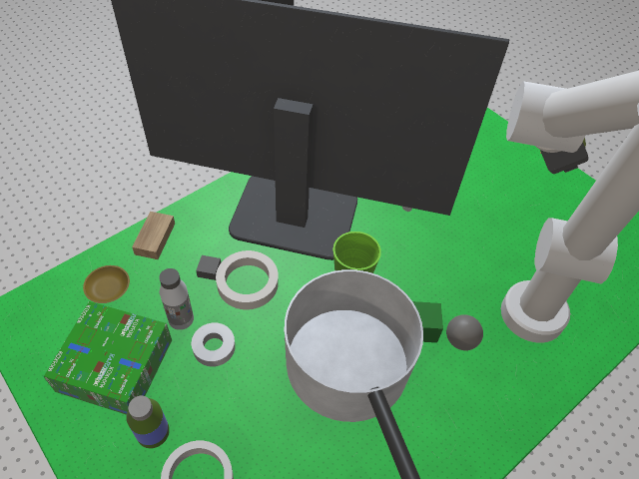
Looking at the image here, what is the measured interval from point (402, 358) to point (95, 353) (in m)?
0.47

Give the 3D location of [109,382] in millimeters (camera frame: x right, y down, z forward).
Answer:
(-305, 208, 846)

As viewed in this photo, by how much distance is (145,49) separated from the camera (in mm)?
890

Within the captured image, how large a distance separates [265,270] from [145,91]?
1.189 ft

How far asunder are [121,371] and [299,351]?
10.79 inches

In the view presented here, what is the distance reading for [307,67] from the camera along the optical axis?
0.85 m

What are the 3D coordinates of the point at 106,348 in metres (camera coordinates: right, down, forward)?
(-0.321, 0.165, 0.878)

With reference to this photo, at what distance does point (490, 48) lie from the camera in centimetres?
76.5

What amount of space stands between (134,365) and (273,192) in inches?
17.23

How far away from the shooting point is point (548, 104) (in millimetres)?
758

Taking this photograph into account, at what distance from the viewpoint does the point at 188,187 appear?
1.97 metres

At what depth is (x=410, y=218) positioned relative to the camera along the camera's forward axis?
3.724ft

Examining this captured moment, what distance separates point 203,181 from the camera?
198.6 cm

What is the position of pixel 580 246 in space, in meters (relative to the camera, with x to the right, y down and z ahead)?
(0.349, 0.010, 0.809)

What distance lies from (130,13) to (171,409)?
0.59m

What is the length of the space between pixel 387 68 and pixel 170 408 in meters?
0.59

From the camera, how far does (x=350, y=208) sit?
44.52 inches

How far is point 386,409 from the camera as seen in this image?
0.78 metres
